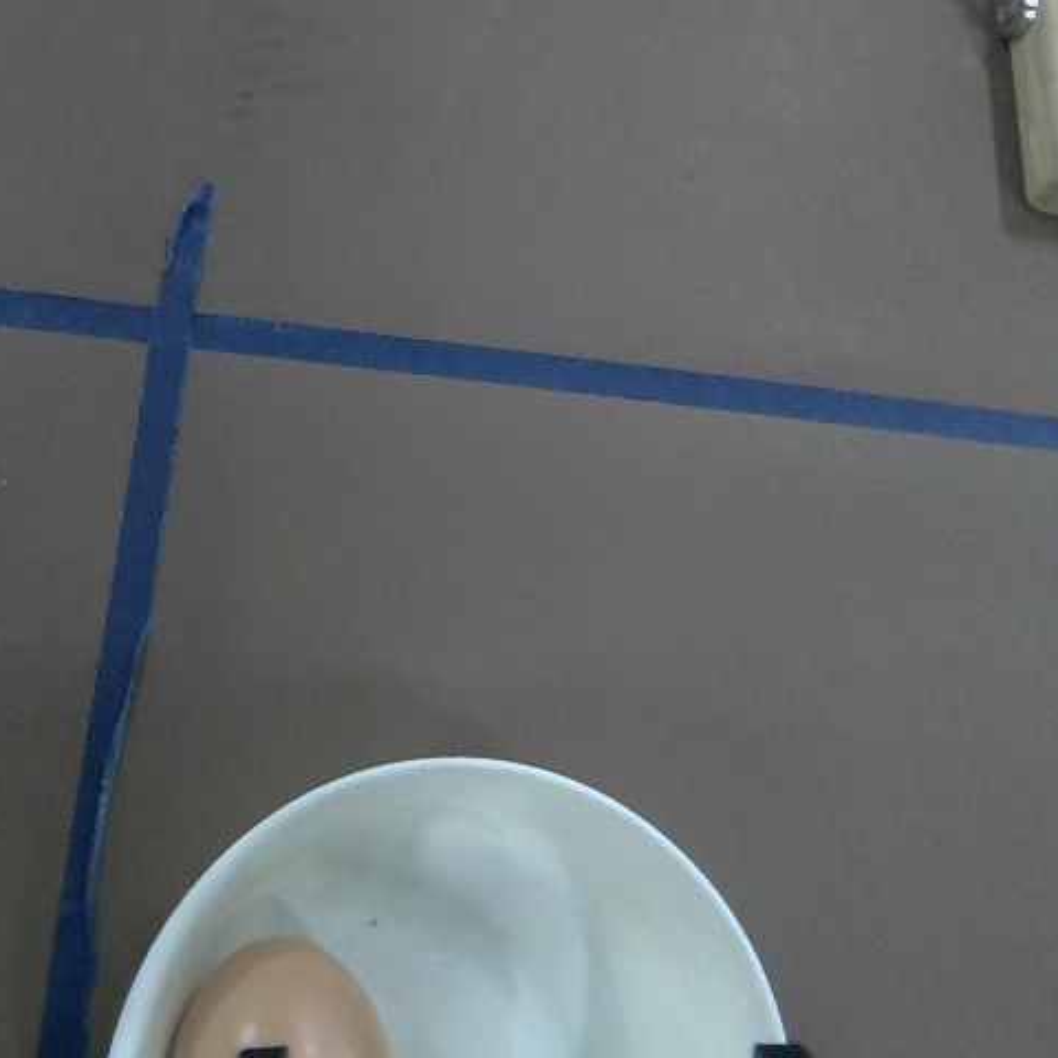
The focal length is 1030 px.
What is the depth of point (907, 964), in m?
0.239
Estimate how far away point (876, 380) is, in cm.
27.9
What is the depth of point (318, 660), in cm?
23.9
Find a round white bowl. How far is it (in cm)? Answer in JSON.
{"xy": [468, 862], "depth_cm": 21.6}
